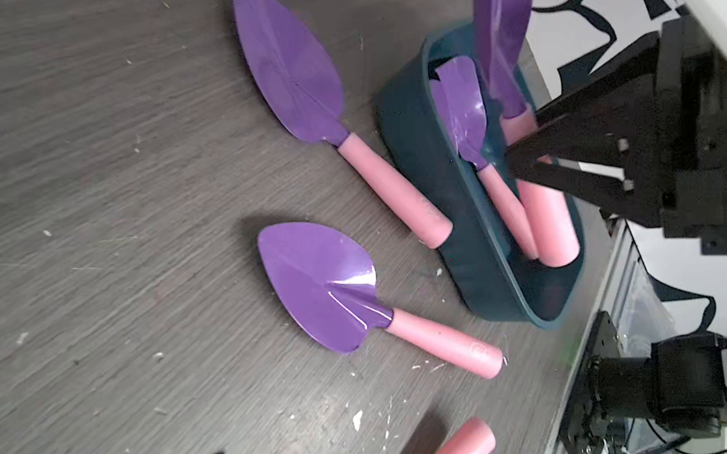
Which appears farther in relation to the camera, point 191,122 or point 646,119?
point 191,122

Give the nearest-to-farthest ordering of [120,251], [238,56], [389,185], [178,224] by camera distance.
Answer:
[120,251], [178,224], [238,56], [389,185]

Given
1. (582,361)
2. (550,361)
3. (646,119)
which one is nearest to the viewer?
(646,119)

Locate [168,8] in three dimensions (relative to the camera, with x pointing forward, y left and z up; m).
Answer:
(0.262, 0.112, 0.118)

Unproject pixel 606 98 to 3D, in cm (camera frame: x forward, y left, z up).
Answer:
(19.3, -10.9, 5.4)

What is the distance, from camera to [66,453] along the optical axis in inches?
7.32

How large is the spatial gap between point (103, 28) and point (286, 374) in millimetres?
200

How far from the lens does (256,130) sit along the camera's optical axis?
0.28 m

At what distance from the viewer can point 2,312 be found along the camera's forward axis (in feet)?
0.60

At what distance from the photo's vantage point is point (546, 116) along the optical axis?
228 millimetres

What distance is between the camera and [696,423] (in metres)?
0.41

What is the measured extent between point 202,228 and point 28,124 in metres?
0.09

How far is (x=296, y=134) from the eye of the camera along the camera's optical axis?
0.984 ft

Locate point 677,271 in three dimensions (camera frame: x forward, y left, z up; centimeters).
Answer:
(68.1, -50.9, -6.9)

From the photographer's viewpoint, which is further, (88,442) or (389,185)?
(389,185)

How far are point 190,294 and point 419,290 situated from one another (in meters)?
0.18

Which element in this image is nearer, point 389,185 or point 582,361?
point 389,185

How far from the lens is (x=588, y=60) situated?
64.7cm

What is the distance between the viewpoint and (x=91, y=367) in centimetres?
19.9

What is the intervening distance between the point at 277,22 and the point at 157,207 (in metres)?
0.14

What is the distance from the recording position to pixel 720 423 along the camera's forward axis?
1.314 ft

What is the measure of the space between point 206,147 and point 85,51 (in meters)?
0.07

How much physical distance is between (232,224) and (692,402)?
455mm
